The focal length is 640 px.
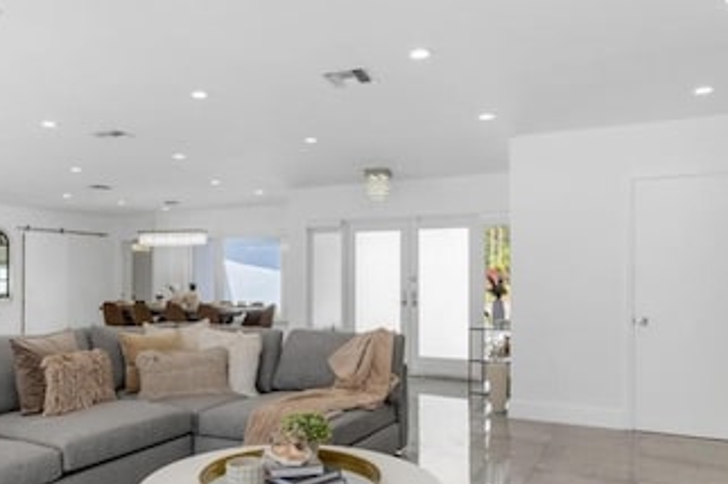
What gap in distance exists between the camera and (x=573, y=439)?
501 centimetres

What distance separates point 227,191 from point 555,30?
6353 mm

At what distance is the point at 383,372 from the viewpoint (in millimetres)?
4382

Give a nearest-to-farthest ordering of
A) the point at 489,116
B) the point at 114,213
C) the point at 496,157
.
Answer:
the point at 489,116 → the point at 496,157 → the point at 114,213

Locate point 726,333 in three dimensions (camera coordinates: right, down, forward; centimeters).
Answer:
(277, 72, 511)

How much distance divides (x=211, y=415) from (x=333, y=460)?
1269 mm

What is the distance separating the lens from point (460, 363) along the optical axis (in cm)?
809

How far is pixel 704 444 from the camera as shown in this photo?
4.97m

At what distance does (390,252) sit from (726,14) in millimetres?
5583

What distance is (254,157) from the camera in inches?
262

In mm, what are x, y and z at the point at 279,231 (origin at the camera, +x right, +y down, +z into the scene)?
(-1422, -147, 10374)

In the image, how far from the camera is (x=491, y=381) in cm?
621

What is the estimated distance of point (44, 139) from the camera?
5.66 metres

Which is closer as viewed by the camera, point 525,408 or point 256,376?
point 256,376

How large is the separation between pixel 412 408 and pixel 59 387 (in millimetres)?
3620

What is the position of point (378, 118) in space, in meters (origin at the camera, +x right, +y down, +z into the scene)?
(0.10, -0.97, 5.17)

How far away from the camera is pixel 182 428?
383 centimetres

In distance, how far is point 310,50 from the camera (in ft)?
11.9

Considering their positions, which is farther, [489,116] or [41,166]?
[41,166]

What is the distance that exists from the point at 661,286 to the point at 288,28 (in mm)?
3710

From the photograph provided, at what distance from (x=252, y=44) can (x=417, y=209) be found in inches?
200

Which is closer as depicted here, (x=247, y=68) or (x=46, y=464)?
(x=46, y=464)

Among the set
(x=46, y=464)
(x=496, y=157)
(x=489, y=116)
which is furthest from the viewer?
(x=496, y=157)
